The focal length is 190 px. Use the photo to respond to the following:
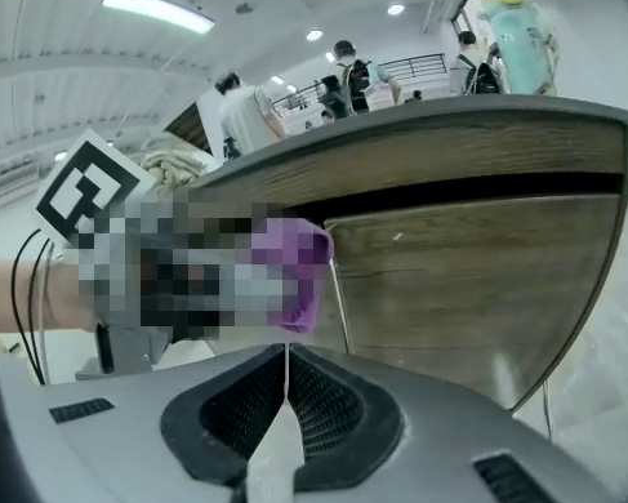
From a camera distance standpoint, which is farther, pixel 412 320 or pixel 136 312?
pixel 412 320

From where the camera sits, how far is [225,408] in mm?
58

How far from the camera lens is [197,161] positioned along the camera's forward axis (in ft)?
0.878

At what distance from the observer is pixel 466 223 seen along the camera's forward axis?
16.6 cm

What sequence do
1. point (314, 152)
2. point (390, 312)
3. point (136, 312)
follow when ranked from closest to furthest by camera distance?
1. point (136, 312)
2. point (314, 152)
3. point (390, 312)

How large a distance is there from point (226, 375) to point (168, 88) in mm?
4302

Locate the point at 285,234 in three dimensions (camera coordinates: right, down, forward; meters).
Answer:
(-0.022, -0.014, 0.150)

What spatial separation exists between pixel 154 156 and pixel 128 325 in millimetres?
266

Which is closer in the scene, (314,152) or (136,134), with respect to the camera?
(314,152)

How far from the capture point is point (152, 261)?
0.089 m

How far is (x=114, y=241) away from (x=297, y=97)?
14.472 ft

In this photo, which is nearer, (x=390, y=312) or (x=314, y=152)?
(x=314, y=152)

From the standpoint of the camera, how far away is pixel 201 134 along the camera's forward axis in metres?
3.534

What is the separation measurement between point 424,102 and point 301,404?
0.731 ft

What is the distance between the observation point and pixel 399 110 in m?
0.134

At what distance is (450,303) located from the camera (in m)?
0.208

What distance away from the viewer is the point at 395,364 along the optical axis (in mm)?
284

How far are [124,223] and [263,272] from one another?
9.2cm

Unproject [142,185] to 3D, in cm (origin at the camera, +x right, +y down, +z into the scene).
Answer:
(-9.1, -3.7, 7.9)

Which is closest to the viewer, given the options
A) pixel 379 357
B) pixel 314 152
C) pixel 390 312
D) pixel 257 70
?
pixel 314 152

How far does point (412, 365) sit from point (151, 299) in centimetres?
34.6

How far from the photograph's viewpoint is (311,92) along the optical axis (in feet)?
10.338

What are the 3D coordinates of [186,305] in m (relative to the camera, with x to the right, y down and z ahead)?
(-0.081, 0.035, 0.108)
